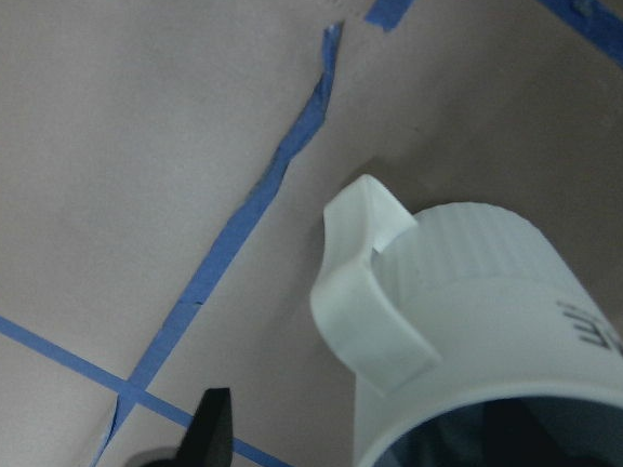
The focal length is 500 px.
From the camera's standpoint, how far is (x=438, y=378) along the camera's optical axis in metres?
0.11

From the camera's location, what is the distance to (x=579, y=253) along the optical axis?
0.19 metres

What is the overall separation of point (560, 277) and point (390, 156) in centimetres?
6.9

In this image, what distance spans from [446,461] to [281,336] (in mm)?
84

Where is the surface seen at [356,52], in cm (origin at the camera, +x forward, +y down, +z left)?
(16.4, -5.9, -1.5)

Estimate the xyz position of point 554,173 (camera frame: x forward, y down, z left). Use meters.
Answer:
(0.177, -0.021, -0.086)

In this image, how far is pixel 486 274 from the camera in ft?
0.46

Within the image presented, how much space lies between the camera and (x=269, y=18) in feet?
0.53

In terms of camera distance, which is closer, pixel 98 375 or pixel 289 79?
pixel 289 79

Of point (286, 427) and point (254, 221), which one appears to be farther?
point (286, 427)

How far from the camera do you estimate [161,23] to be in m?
0.17

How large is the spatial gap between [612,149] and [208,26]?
5.64 inches

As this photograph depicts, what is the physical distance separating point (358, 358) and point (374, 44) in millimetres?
102

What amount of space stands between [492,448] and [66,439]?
223 millimetres

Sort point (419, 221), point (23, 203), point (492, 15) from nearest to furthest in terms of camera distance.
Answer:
1. point (492, 15)
2. point (419, 221)
3. point (23, 203)

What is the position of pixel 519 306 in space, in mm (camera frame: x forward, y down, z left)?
(123, 18, -51)

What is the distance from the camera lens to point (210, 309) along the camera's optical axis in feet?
0.71

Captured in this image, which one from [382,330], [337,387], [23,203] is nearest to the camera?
[382,330]

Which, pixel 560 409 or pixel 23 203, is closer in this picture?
pixel 560 409

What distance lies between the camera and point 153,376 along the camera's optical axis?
239mm

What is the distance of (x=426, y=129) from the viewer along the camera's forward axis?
174 millimetres

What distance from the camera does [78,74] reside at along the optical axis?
0.574ft

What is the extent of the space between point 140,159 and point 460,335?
0.434 feet
